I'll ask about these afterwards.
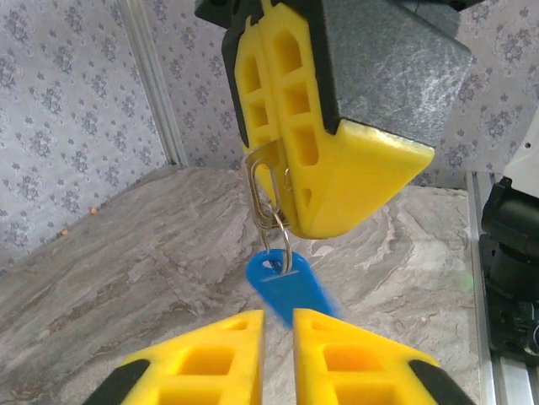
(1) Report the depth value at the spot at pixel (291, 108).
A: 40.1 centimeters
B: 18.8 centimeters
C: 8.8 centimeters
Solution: C: 8.8 centimeters
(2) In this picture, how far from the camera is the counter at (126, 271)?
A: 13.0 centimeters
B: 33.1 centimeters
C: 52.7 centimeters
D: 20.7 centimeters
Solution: C: 52.7 centimeters
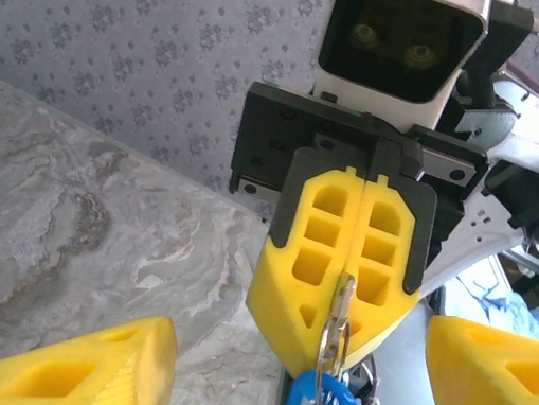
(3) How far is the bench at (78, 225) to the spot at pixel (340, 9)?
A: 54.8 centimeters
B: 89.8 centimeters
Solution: A: 54.8 centimeters
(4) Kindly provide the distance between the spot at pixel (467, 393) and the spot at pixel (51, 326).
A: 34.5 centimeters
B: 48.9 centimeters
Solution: B: 48.9 centimeters
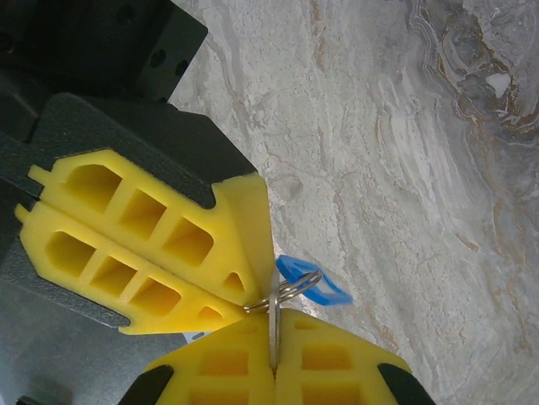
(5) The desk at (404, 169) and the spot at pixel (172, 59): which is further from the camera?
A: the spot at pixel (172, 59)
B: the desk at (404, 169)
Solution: B: the desk at (404, 169)
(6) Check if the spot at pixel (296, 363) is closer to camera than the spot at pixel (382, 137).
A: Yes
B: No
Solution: A: Yes
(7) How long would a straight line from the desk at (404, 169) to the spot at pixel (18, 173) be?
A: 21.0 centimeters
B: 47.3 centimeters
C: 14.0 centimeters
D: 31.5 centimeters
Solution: D: 31.5 centimeters
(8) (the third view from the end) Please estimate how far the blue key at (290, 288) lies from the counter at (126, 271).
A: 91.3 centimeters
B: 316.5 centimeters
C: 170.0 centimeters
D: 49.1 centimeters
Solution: D: 49.1 centimeters
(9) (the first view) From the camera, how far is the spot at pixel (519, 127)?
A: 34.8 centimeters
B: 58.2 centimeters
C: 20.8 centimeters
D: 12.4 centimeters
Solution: B: 58.2 centimeters
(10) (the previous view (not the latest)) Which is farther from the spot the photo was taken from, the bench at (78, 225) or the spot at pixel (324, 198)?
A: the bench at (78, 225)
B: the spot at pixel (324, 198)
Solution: A: the bench at (78, 225)
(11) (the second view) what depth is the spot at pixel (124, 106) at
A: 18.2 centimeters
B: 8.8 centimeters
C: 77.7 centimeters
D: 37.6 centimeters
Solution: C: 77.7 centimeters
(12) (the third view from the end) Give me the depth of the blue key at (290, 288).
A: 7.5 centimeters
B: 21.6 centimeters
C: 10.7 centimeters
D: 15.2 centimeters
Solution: C: 10.7 centimeters
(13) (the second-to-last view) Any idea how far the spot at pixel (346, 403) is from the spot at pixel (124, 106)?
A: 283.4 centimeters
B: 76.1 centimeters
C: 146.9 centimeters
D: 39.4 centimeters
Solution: B: 76.1 centimeters
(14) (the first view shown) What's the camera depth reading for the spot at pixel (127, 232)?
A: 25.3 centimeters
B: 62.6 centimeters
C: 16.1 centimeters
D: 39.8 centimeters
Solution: B: 62.6 centimeters
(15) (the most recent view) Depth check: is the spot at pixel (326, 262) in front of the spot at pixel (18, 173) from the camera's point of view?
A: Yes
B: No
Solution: B: No
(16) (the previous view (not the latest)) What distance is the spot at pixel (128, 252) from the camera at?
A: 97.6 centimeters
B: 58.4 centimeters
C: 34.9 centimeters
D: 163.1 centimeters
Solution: B: 58.4 centimeters
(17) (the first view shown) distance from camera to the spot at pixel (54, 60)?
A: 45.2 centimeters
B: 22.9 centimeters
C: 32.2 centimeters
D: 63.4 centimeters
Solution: D: 63.4 centimeters
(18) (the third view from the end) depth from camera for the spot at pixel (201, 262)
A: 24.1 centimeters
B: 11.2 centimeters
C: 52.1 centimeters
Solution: C: 52.1 centimeters
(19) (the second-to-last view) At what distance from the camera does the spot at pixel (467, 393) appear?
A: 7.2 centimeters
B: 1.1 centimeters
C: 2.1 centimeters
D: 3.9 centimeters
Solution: A: 7.2 centimeters
